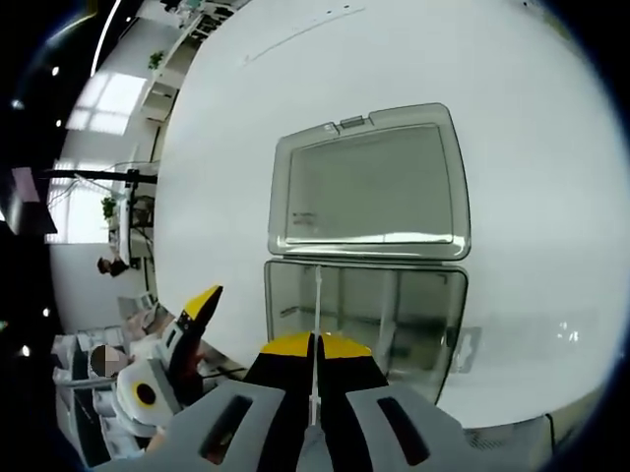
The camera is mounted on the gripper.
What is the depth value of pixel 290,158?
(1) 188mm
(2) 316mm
1
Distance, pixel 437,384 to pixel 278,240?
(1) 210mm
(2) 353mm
1
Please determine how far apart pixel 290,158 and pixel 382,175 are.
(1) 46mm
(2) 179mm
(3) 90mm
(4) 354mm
3
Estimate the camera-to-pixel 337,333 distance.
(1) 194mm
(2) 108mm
1
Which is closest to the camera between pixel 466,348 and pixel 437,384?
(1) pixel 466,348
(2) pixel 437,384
1
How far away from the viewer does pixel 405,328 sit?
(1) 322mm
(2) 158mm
2
